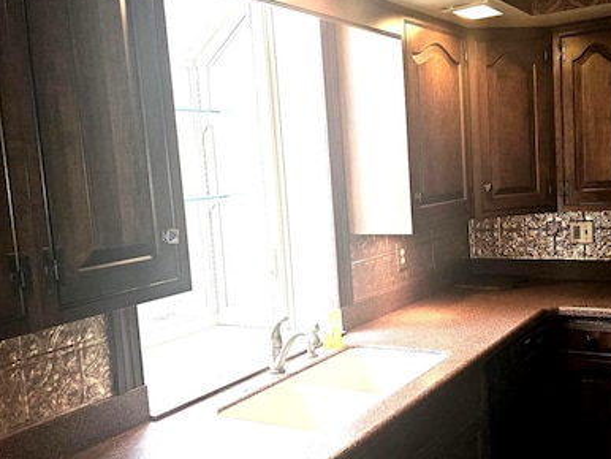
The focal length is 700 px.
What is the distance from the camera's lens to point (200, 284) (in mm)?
2532

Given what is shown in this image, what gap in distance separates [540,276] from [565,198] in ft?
1.59

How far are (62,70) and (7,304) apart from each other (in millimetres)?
437

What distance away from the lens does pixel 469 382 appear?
225 cm

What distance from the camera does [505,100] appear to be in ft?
9.85

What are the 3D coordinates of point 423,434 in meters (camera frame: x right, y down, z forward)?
(0.34, 0.59, 1.97)

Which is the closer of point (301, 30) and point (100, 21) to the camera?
point (100, 21)

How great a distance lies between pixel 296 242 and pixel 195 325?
49 centimetres

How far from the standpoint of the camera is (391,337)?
2485mm

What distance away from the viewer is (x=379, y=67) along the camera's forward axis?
101 inches

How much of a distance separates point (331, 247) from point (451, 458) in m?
0.91

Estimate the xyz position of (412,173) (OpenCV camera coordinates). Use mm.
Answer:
(398, -208, 2559)

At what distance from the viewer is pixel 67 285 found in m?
1.34

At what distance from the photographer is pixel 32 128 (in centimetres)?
129

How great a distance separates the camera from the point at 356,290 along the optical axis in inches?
108

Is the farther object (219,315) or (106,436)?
(219,315)

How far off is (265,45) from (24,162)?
1462 millimetres

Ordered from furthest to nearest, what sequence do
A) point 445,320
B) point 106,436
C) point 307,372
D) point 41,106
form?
1. point 445,320
2. point 307,372
3. point 106,436
4. point 41,106

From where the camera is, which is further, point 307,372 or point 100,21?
point 307,372

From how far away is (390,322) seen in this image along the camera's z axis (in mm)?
2742

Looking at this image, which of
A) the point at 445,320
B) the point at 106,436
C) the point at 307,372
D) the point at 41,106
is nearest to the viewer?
the point at 41,106

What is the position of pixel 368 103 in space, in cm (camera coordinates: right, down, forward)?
(24, -47, 261)

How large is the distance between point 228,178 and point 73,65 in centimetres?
119
